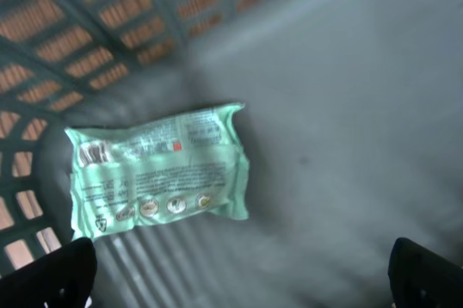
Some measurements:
- gap fingertips the teal packet located at (161,170): 10 cm
